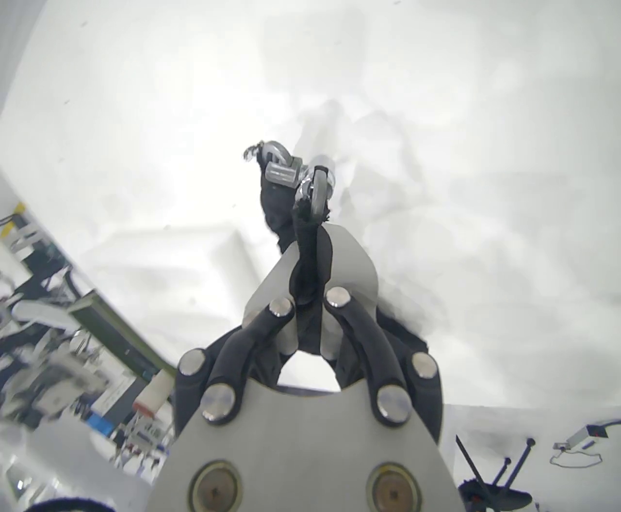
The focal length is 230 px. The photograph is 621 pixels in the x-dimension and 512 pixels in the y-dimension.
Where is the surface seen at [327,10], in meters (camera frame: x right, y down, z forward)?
(0.010, -0.137, 0.127)

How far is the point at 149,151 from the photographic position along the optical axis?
0.23 m

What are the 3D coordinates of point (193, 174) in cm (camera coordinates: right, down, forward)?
(-11.5, -7.1, 22.6)

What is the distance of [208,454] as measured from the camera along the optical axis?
0.05 meters

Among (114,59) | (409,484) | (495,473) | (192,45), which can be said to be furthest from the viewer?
(495,473)

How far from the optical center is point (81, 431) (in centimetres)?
35.1

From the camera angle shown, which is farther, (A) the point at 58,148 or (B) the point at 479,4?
(A) the point at 58,148

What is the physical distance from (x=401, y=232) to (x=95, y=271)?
1.807ft

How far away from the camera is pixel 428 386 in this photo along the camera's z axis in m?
0.06

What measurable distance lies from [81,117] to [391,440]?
0.37m

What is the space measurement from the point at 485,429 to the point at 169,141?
256.7 centimetres

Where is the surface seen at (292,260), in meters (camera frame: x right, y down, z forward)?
(-0.008, 0.007, 0.110)

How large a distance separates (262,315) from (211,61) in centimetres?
18.7

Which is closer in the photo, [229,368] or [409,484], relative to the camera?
[409,484]

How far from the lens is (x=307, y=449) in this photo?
1.98 inches

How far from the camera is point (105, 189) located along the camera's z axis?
11.21 inches

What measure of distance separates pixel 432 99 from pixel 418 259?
12.0 centimetres

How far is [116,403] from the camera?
3374mm

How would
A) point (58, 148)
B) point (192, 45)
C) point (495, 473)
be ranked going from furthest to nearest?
point (495, 473) → point (58, 148) → point (192, 45)

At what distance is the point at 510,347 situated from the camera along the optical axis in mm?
216

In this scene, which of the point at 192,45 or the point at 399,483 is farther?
the point at 192,45

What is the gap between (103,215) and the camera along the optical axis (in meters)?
0.32

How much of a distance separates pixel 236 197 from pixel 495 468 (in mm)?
3117
